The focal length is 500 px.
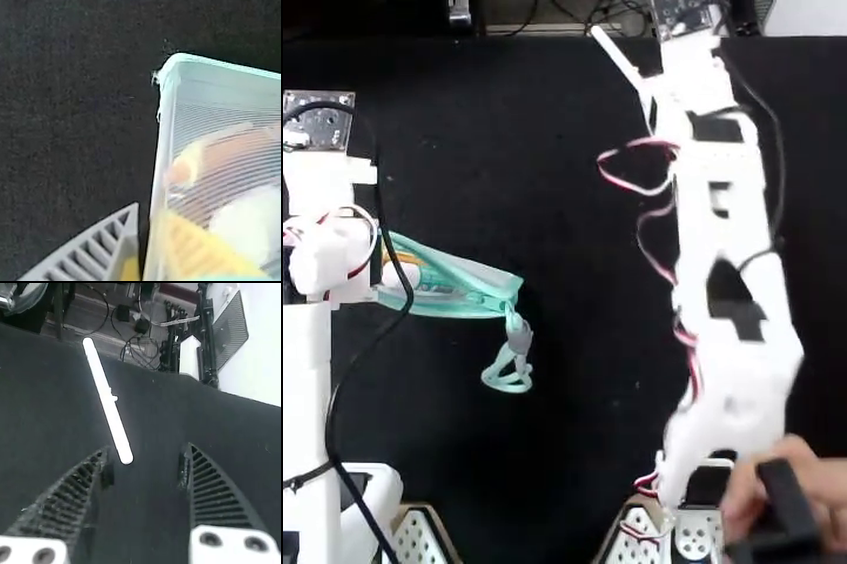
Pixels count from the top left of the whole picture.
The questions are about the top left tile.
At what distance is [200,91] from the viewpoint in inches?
9.19

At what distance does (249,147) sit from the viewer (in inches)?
8.90

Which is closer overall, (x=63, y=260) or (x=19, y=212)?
(x=63, y=260)

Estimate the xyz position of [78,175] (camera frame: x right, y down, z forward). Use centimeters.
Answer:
(-3.2, 1.8, 25.9)

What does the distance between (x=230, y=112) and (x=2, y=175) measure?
12.0 centimetres

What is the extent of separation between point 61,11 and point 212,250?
174 millimetres

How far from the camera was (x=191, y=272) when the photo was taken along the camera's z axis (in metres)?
0.11

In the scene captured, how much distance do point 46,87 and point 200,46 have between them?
0.263 feet

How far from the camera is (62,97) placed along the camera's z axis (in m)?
0.26

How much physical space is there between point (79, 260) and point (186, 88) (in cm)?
13.4

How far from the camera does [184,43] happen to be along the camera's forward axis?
0.25 metres

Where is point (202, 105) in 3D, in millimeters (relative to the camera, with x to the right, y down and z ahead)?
(29, -17, 234)

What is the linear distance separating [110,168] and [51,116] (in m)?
0.04

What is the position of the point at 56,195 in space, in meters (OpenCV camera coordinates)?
(-0.043, 0.028, 0.261)

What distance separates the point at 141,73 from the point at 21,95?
0.06 metres

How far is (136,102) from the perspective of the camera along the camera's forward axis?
25.5cm

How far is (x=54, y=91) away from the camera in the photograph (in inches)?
10.14

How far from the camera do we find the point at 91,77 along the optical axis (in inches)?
10.07

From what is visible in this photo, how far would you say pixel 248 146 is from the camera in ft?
0.74
